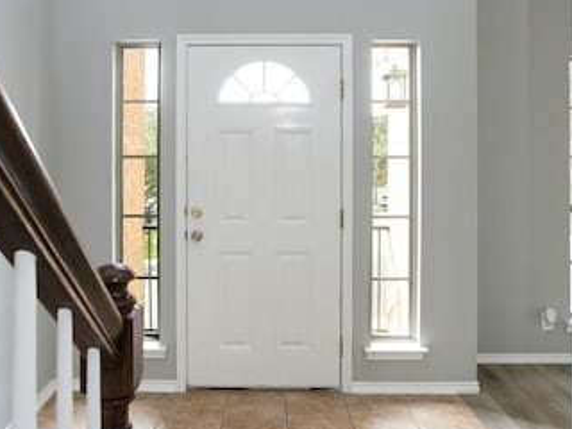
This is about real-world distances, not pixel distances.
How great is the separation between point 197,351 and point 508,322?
1974 millimetres

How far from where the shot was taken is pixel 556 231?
4.21 m

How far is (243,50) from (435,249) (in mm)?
1568

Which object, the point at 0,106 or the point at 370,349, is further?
the point at 370,349

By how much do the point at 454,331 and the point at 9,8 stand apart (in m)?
2.91

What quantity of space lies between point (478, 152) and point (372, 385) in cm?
155

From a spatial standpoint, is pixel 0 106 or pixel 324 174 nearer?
pixel 0 106

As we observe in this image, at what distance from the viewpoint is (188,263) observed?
147 inches

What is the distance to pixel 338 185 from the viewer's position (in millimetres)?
3722

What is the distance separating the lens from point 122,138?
379 cm

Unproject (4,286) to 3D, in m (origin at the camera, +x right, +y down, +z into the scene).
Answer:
(-1.27, 0.32, 2.94)

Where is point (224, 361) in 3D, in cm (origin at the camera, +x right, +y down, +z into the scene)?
(-36, 84, 379)

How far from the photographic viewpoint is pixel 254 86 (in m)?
3.68

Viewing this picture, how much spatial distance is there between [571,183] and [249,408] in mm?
2410

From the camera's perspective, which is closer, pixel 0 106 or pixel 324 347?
pixel 0 106

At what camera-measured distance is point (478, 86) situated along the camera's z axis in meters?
4.11

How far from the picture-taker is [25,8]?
3189 millimetres

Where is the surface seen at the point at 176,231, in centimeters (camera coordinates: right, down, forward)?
(-63, 9, 372)

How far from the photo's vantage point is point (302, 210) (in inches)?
147

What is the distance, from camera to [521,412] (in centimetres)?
354

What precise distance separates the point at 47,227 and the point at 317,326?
321cm
